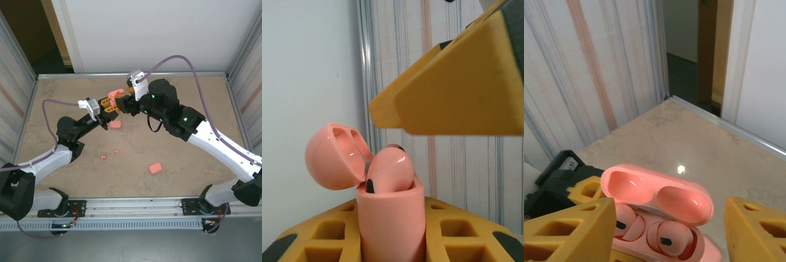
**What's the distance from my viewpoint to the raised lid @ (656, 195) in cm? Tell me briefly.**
Roughly 11.2 cm from the viewpoint.

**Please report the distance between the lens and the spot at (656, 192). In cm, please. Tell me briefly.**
11.2 cm or so.

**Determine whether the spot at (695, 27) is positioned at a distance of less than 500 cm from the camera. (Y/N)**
Y

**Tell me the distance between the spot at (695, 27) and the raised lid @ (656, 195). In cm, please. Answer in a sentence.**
I'd say 288.1 cm.

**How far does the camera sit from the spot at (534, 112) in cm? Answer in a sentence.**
I'd estimate 62.4 cm.

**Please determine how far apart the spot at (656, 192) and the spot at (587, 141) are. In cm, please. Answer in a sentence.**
They're about 71.1 cm apart.

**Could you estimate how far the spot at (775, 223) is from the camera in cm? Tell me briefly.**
Somewhere near 6.9 cm.

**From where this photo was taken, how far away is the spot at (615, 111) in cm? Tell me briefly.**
Depth: 80.3 cm.

